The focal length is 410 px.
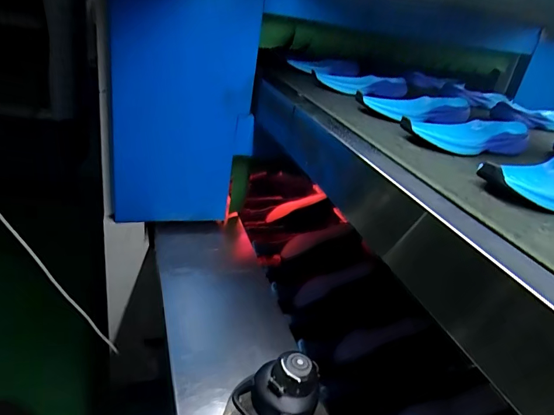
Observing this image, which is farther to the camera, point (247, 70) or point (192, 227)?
point (192, 227)

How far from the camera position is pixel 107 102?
890 millimetres

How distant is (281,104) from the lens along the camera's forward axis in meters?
0.795

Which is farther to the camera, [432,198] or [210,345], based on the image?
[210,345]

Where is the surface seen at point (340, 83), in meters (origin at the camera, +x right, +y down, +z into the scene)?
(0.142, -0.281, 0.918)

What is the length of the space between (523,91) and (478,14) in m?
0.332

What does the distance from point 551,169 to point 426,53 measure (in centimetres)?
62.7

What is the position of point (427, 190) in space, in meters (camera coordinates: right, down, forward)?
(0.172, -0.019, 0.466)

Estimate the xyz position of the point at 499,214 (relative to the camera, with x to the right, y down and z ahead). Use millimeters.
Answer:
(245, 7, 448)

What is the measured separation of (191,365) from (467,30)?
1.010m

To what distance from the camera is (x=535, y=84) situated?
1195mm

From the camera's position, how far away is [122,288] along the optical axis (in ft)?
3.597

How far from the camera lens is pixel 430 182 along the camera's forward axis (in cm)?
50.5

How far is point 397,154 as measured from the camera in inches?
22.35

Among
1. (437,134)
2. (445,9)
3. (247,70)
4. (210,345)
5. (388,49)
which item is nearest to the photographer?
(437,134)

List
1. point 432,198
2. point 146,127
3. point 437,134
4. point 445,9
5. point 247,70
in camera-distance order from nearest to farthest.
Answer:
point 432,198 < point 437,134 < point 247,70 < point 445,9 < point 146,127

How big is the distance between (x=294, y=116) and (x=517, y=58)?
81.1cm

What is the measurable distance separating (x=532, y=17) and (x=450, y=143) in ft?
2.266

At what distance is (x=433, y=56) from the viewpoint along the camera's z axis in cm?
108.3

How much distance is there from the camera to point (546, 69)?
117.6cm

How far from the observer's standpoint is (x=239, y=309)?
33.72 inches

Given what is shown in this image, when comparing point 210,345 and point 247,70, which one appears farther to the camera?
point 247,70

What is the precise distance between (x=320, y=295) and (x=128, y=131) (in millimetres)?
802
